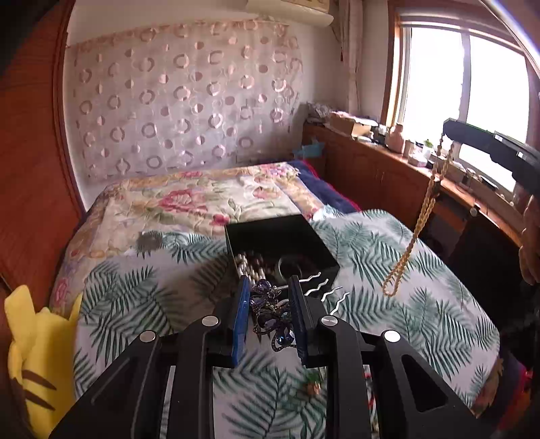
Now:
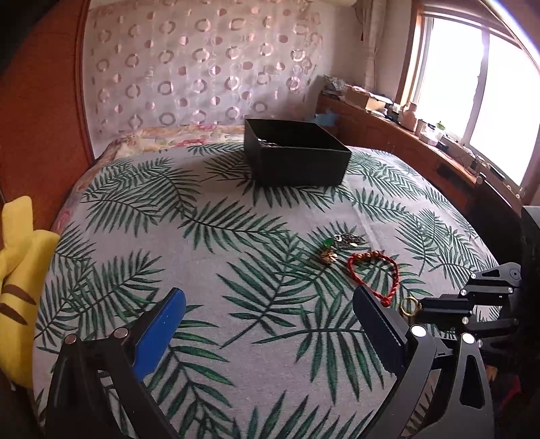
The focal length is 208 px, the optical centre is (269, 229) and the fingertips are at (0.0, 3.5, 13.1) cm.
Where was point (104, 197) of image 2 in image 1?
[101, 321]
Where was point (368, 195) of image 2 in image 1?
[357, 296]
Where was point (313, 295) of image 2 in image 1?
[299, 423]
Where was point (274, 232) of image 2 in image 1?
[265, 371]
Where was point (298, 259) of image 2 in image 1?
[286, 395]
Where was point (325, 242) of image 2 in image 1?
[311, 375]
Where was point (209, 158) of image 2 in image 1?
[194, 270]
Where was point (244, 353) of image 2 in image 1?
out of view
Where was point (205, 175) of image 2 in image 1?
[192, 298]
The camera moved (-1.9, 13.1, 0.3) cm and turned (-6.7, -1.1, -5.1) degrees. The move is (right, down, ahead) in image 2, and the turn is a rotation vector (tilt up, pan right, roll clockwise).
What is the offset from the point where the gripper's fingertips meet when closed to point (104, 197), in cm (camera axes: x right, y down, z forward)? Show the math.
Match in image 1: (101, 321)
Lens distortion: too large to triangulate
Depth by eye ≈ 21.8 cm
Right of the camera ≈ -22.9 cm
Down from the camera ≈ -4.6 cm
From the fingertips = (right, down, depth) − fingertips = (-22.9, -4.6, 21.8) − (0.0, 3.5, 13.1) = (-22.9, -8.1, 8.7) cm
If I closed now, would that point be between the fingertips? no
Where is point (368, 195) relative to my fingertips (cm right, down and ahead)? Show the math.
Match in image 1: (357, 296)
Lens distortion: too large to triangulate
Depth by eye ≈ 28.4 cm
Right of the camera ≈ 14.8 cm
Down from the camera ≈ -5.2 cm
From the fingertips = (right, down, depth) − fingertips = (14.8, -5.2, 28.4) − (0.0, 3.5, 13.1) = (14.8, -8.7, 15.3) cm
If I closed now, would that point be between the fingertips? no
